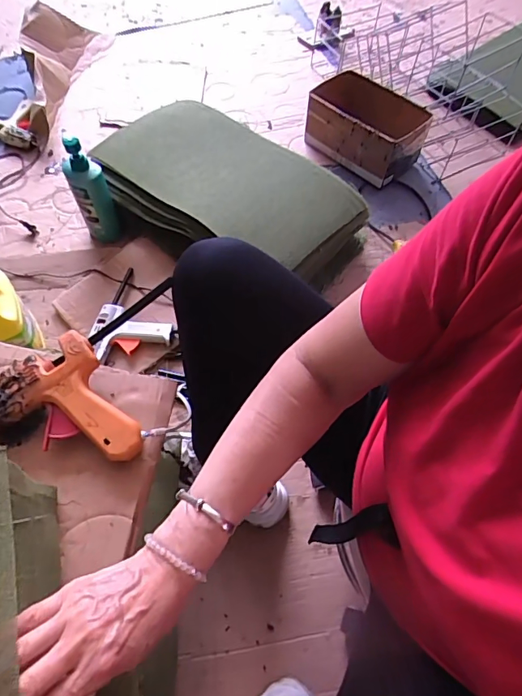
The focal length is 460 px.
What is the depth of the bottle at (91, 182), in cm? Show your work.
Endpoints: (66, 134), (113, 242)
Physical size ≈ 25.5 cm
Apparent size = sqrt((113 - 66)^2 + (242 - 134)^2) = 118 px
Depth = focal length * physical size / apparent size = 460 * 25.5 / 118 = 99.4 cm
